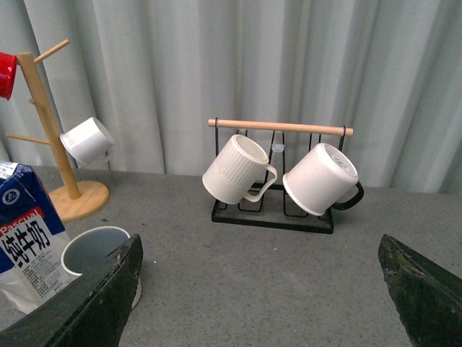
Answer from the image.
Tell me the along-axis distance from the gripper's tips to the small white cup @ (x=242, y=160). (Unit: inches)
approx. 13.0 inches

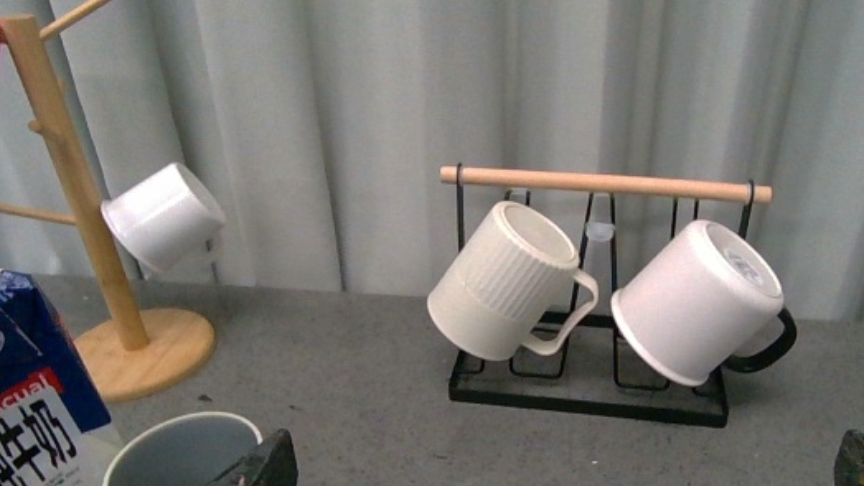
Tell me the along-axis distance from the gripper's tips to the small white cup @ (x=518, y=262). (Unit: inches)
approx. 13.0 inches

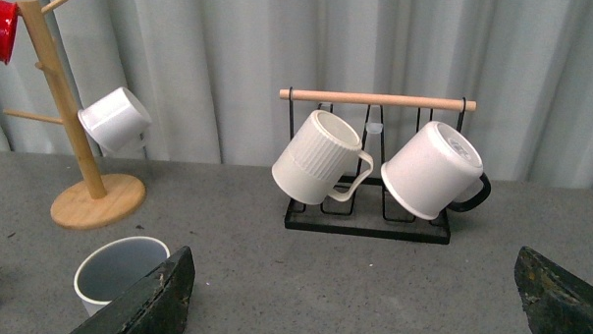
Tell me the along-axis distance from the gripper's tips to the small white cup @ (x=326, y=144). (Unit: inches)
approx. 13.1 inches

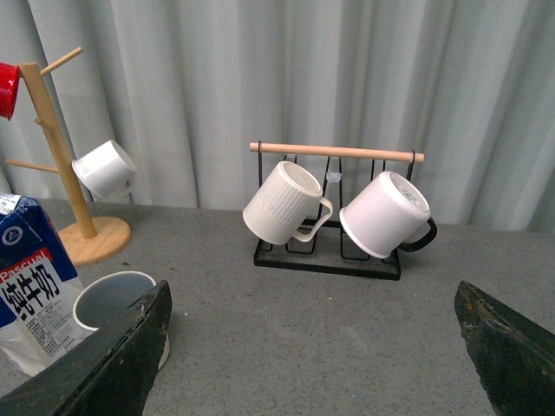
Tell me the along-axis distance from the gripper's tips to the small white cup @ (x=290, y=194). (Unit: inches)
approx. 13.0 inches

